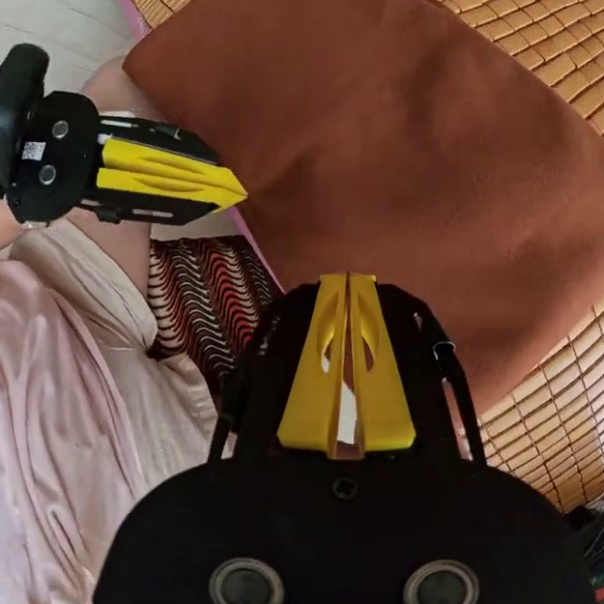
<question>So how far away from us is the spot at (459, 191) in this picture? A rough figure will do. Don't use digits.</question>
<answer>twenty centimetres</answer>
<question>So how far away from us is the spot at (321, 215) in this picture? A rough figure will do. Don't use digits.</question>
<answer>twenty-five centimetres</answer>
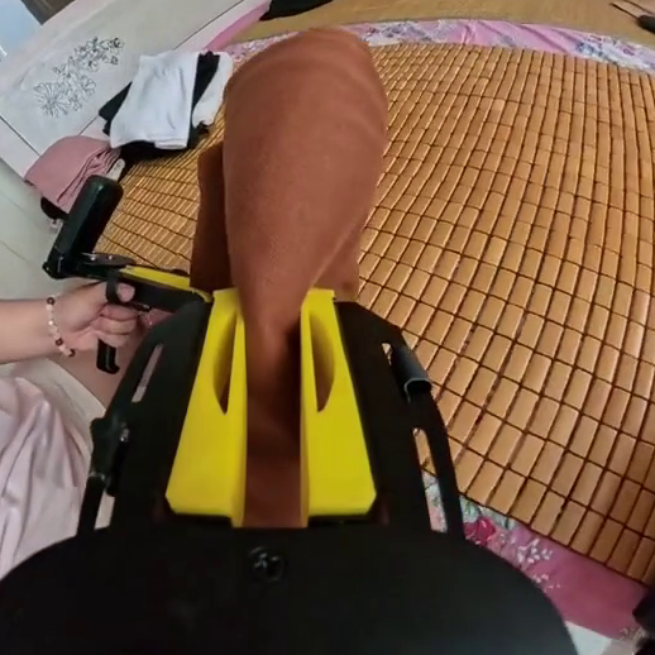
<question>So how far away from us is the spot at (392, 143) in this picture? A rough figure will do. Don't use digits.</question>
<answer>fifty-eight centimetres</answer>
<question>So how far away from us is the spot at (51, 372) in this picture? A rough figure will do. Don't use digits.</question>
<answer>forty-five centimetres</answer>
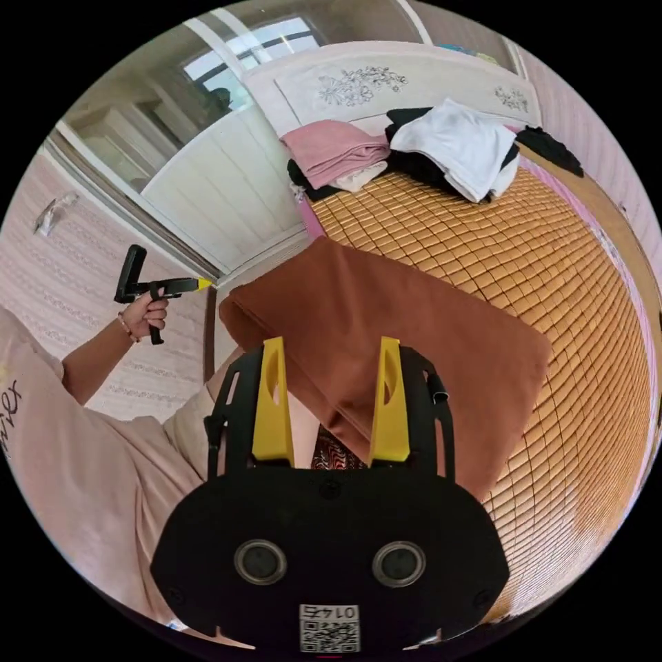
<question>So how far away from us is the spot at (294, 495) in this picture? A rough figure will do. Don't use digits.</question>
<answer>four centimetres</answer>
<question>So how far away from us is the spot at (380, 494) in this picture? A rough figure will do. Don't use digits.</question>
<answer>four centimetres</answer>
